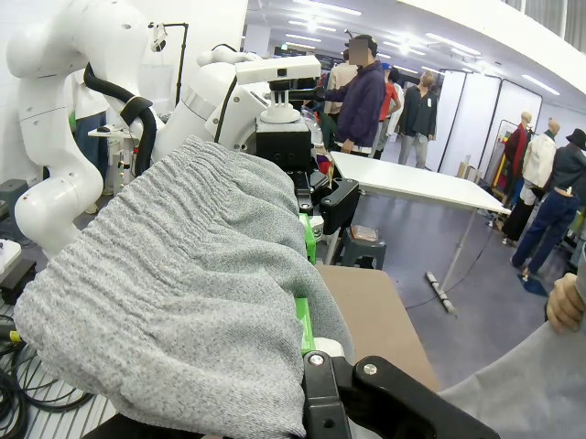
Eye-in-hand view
The distance from the camera to the point at x=45, y=222 is 0.52m.
The distance from the camera to the point at x=425, y=283 is 2.54m.
The distance from the camera to the point at x=452, y=347 is 1.88m.
The distance from the camera to the point at x=323, y=26 is 5.14m.
The distance from the camera to the point at x=72, y=368 is 0.07m.
The distance from the camera to the point at x=537, y=246 is 2.78m.
The point at x=173, y=411 appears at a camera distance of 0.07m.
